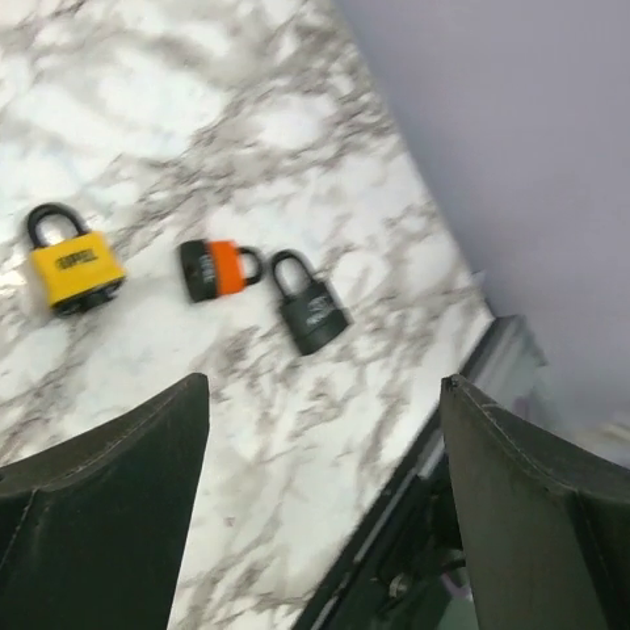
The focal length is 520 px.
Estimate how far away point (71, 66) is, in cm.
35.4
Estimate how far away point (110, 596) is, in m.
0.09
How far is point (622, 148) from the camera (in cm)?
51.7
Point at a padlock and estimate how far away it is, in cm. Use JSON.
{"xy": [79, 269], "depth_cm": 31.6}
